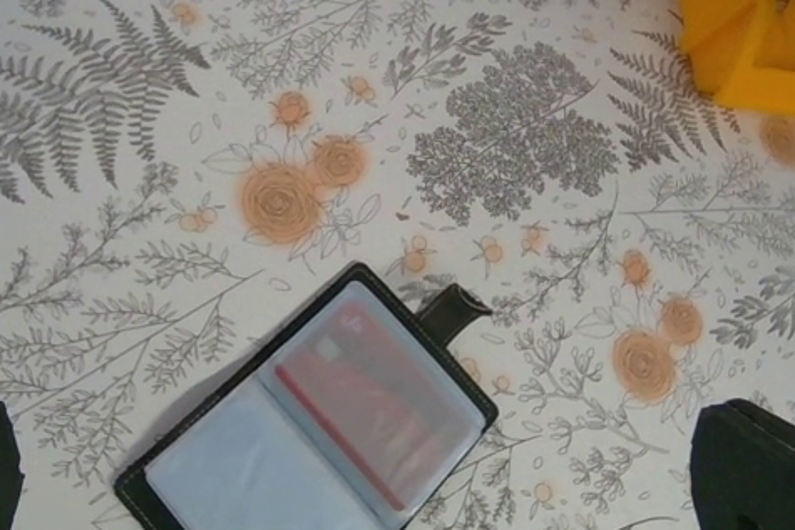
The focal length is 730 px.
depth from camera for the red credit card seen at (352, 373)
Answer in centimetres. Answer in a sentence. The red credit card seen at (352, 373) has a depth from the camera of 34.2 cm.
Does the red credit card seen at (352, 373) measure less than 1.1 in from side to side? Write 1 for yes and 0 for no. 0
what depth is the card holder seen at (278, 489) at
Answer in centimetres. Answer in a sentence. Seen from the camera, the card holder seen at (278, 489) lies at a depth of 31.4 cm.
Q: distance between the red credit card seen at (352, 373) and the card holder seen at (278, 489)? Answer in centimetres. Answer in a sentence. As the crow flies, the red credit card seen at (352, 373) to the card holder seen at (278, 489) is 6.1 cm.
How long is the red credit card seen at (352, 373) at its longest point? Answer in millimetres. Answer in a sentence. The actual length of the red credit card seen at (352, 373) is close to 88 mm.
